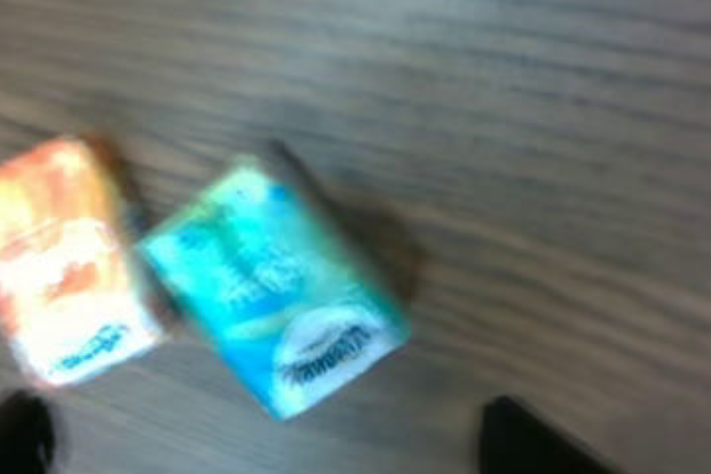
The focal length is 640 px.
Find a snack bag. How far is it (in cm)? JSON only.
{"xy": [36, 214], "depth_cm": 20.4}
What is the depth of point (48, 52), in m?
0.224
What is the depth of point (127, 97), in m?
0.221
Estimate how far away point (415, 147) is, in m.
0.207
